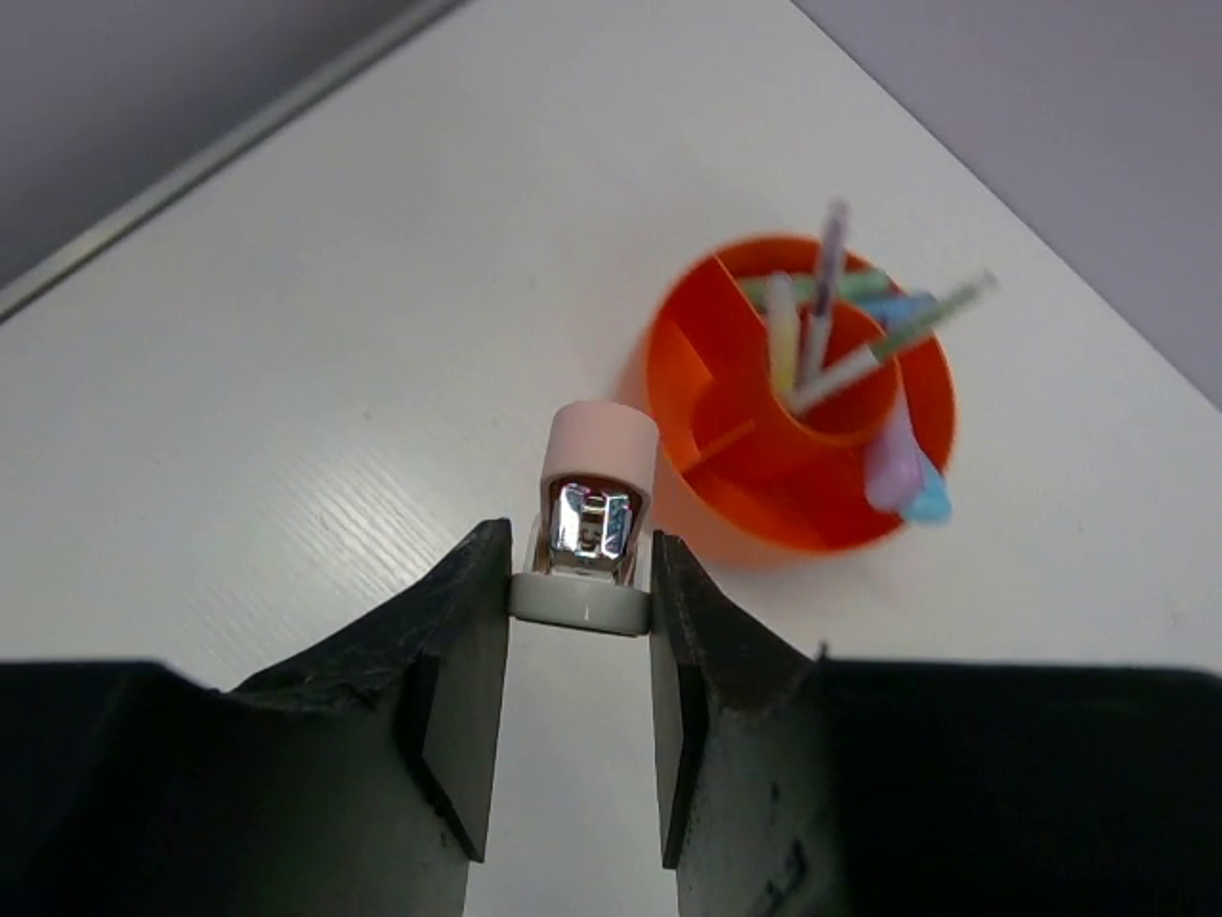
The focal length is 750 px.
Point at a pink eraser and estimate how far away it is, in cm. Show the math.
Pixel: (600, 438)
Opposite edges: (547, 448), (655, 456)
Size in the image = sqrt((655 - 547)^2 + (456 - 448)^2) = 108 px
True size: about 2.0 cm
Distance from the camera = focal length * true size / size in the image = 750 * 2.0 / 108 = 13.9 cm
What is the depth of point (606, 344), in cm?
42.0
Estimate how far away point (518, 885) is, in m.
0.078
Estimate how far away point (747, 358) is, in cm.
33.6
